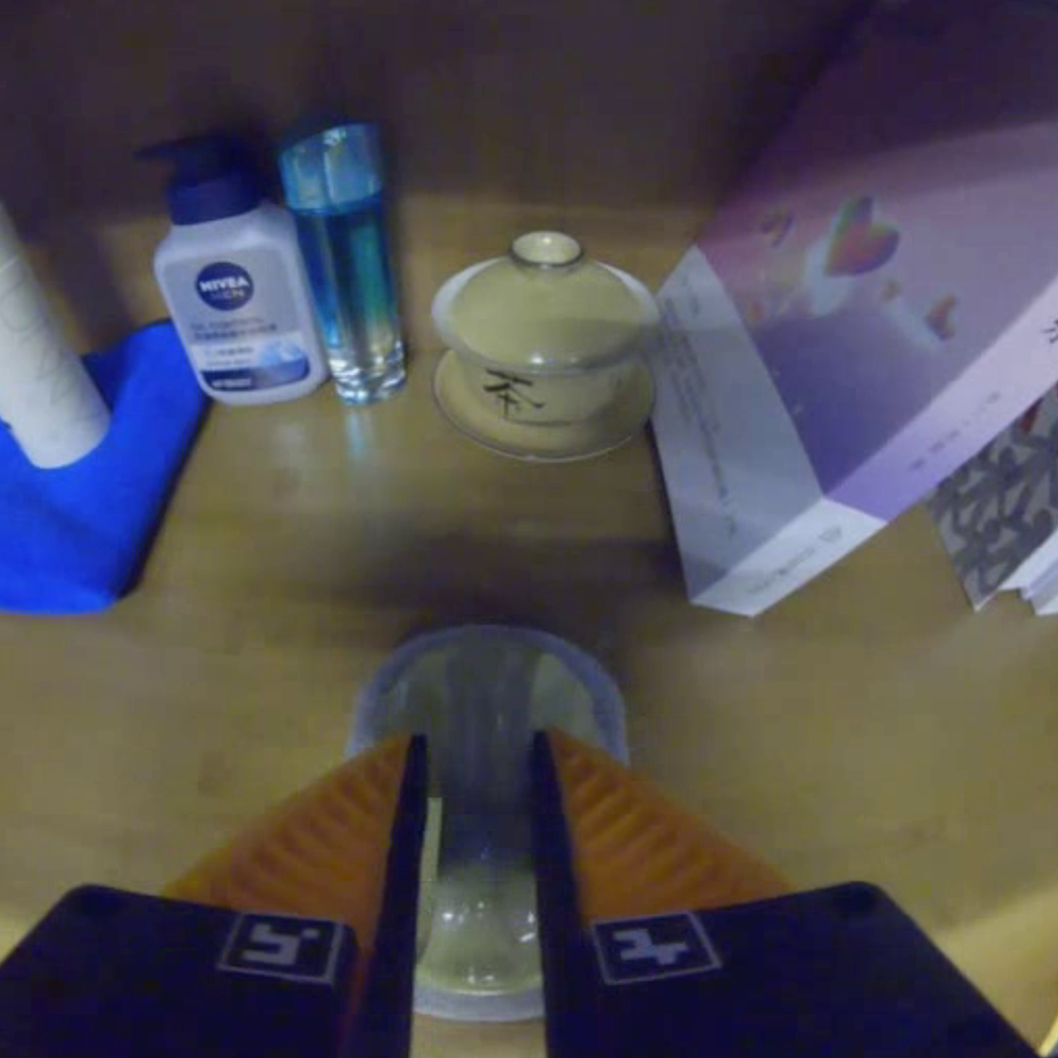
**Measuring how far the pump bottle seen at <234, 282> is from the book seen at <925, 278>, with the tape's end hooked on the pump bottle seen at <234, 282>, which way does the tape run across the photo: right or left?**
right

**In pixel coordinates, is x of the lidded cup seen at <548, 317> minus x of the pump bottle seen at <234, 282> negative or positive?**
positive

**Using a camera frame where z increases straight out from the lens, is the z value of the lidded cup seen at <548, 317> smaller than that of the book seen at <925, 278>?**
no

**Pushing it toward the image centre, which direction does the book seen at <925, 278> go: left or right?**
left

